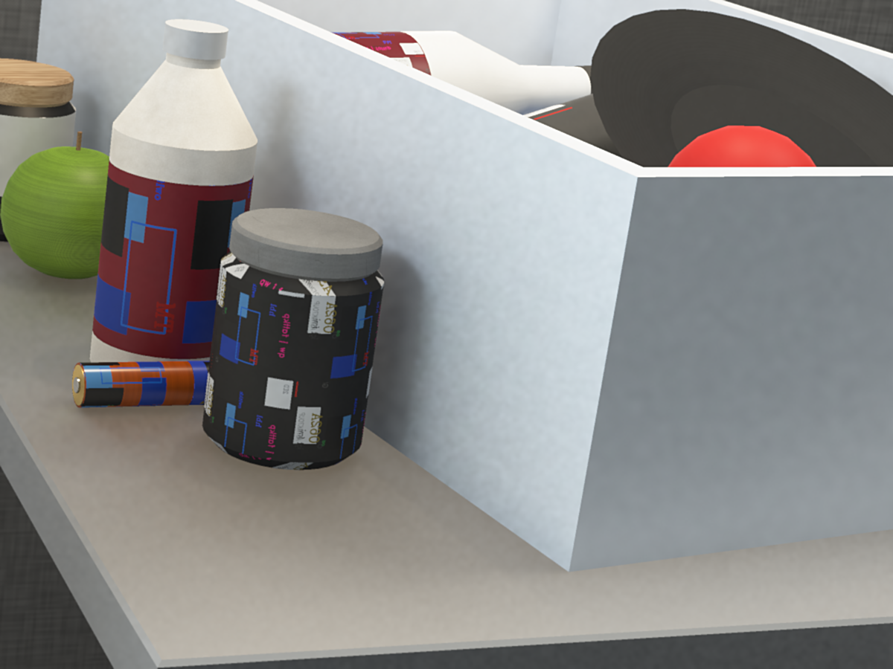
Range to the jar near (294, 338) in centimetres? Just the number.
92.3
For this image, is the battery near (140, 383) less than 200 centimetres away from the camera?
Yes.
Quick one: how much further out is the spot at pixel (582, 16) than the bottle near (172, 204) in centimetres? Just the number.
49.4
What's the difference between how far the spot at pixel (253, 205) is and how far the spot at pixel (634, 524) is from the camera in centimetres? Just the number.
20.5
